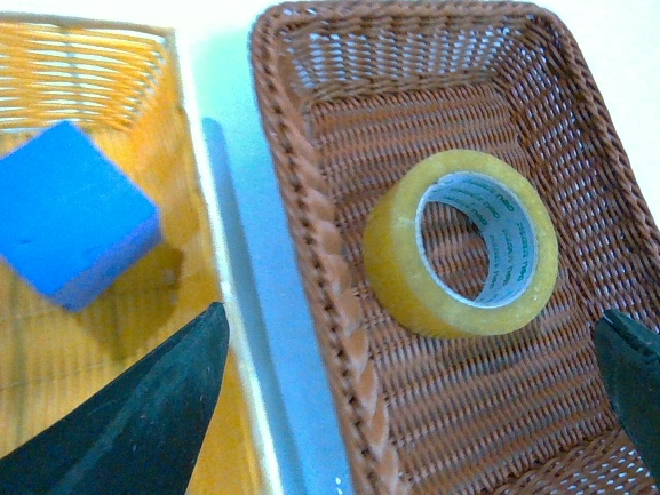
Prompt: To blur out the tape at (461, 245) for privacy, which half of the image can stay sharp, left or right?
Response: left

Prompt: From the viewpoint of someone looking out from the camera, is the tape at (461, 245) on their right or left?
Response: right

